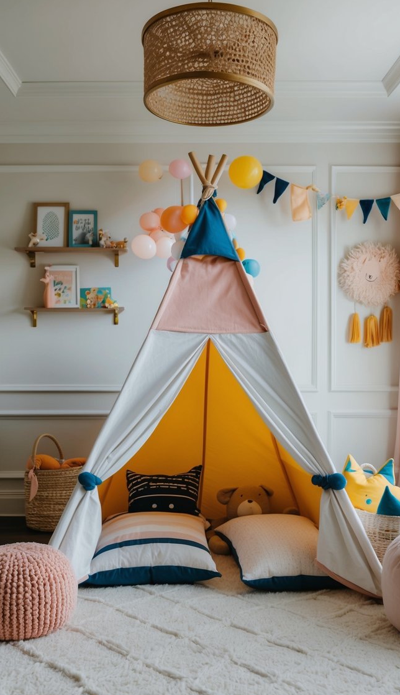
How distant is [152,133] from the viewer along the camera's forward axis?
4111mm

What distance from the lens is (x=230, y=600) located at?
2.53 m

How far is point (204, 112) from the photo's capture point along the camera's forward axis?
2658 mm

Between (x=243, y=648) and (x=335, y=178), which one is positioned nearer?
(x=243, y=648)

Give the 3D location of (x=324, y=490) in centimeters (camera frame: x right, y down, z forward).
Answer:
(53, 61, 264)

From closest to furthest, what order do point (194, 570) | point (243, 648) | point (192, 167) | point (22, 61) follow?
1. point (243, 648)
2. point (194, 570)
3. point (22, 61)
4. point (192, 167)

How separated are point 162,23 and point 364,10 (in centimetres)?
122

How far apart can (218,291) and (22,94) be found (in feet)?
6.21

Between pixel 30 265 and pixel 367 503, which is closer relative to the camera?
pixel 367 503

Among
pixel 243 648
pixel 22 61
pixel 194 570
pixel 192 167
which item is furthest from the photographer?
pixel 192 167

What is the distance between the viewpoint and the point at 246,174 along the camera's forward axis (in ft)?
11.8

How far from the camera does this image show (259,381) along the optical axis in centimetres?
277

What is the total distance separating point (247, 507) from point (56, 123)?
2731mm

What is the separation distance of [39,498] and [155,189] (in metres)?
2.10

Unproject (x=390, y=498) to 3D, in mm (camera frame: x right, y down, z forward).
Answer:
(829, 654, 2685)

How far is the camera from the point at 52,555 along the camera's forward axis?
227 centimetres

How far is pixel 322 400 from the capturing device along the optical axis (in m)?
4.11

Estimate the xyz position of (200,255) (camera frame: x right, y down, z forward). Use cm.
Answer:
(0, -43, 287)

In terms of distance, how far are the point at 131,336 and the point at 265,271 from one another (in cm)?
99

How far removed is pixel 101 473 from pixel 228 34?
178cm

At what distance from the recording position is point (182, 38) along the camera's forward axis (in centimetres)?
218

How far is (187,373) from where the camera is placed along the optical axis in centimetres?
279
